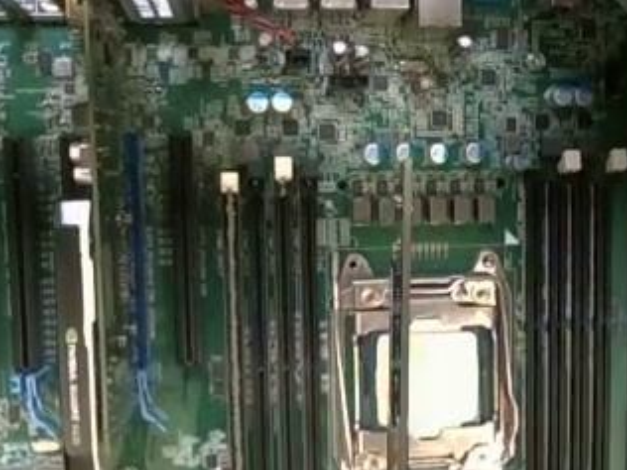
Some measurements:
Q: Say whether point column 526, row 12 is located less than 17 in from the camera that shot this.
A: yes
Q: dist point column 532, row 187 to point column 429, row 175? Reply in plain English.
A: About 1.7 in.
Q: Please report the distance between the lens and point column 155, row 38. Reply in plain English.
A: I'd estimate 12.1 in.
Q: Depth reading at point column 177, row 207? Reply in plain English.
A: The camera is 12.2 in from point column 177, row 207.
Q: How far into the scene is point column 429, row 175, counting from the camera? Reply in plain English.
A: It's roughly 12.6 in from the lens.
Q: How far is it from point column 155, row 38 over to point column 258, row 266? Reply in plain English.
A: Close to 3.8 in.
Q: What's the range from the camera to point column 258, row 266? Reply in plain English.
A: Roughly 12.3 in.
